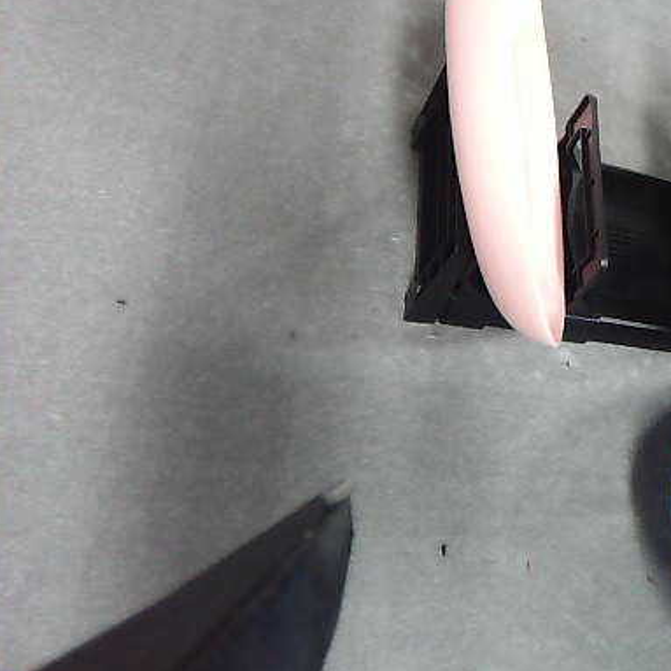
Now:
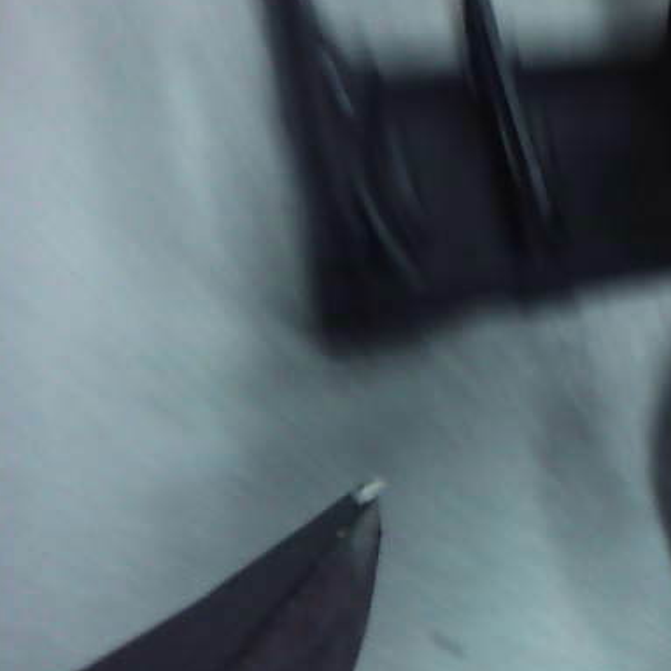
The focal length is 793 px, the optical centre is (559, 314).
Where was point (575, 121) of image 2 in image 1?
[614, 221]
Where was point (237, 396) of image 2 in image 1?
[343, 337]
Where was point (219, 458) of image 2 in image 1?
[322, 375]
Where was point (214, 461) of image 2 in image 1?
[318, 376]
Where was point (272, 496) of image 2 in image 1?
[352, 413]
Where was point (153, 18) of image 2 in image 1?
[342, 51]
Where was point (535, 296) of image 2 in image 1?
hidden
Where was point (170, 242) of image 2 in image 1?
[321, 214]
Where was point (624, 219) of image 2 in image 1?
[630, 300]
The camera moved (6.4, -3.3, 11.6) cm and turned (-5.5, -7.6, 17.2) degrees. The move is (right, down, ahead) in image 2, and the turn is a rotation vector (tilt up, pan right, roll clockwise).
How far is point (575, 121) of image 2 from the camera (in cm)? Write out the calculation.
In image 1: (614, 221)
Lens distortion: small
Corrected for the turn = (614, 221) rotated by (5.5, 7.6, -17.2) degrees = (679, 113)
Parallax in x = 679 - 575 = 104 px
Pixels from centre = 679 - 559 = 120 px
Depth = (focal length * move right - pixels from centre * move ahead) / parallax = (793 * 6.4 - 120 * 11.6) / 104 = (5075.2 - 1392) / 104 = 3683.2 / 104 = 35.4 cm
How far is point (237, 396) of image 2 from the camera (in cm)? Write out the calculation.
In image 1: (343, 337)
Lens distortion: small
Corrected for the turn = (343, 337) rotated by (5.5, 7.6, -17.2) degrees = (456, 308)
Parallax in x = 456 - 237 = 219 px
Pixels from centre = 456 - 559 = -103 px
Depth = (focal length * move right - pixels from centre * move ahead) / parallax = (793 * 6.4 - (-103) * 11.6) / 219 = (5075.2 - (-1194.8)) / 219 = 6270 / 219 = 28.6 cm
